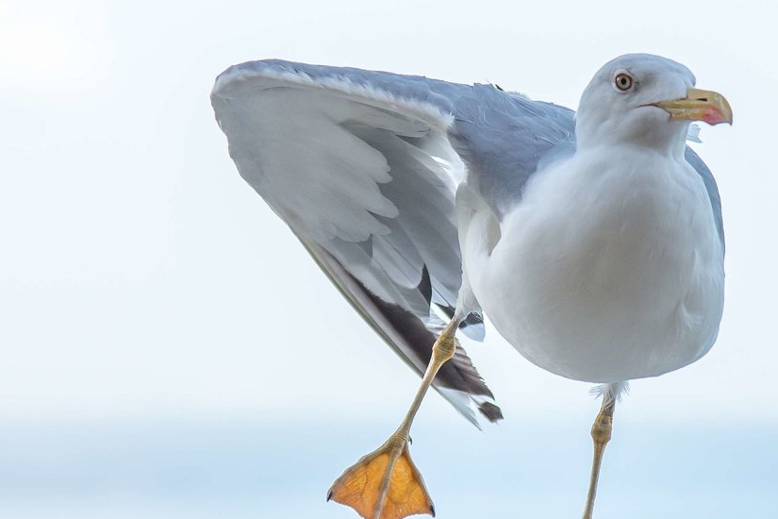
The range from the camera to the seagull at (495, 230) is 116.1 centimetres.
